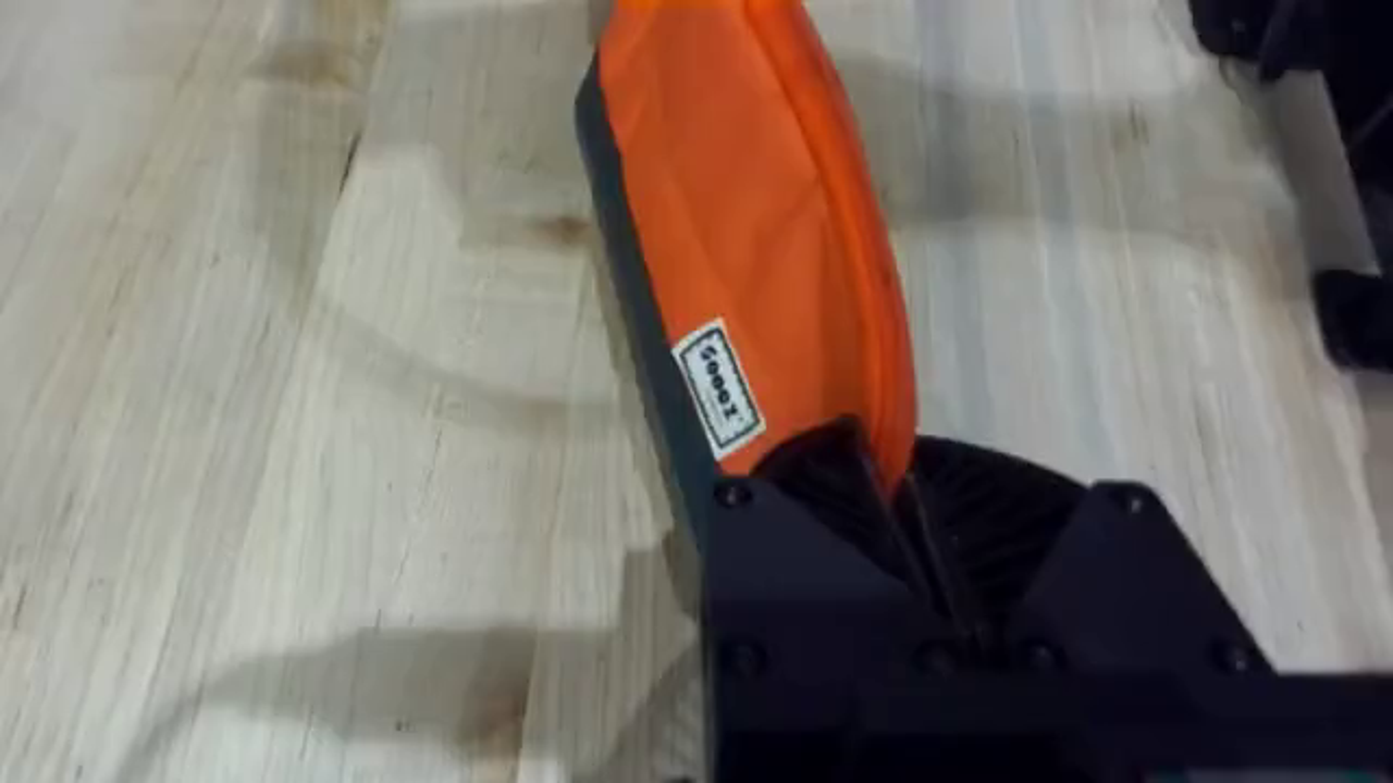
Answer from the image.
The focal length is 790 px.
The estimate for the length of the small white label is 3.4 cm.
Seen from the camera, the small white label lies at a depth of 21.3 cm.
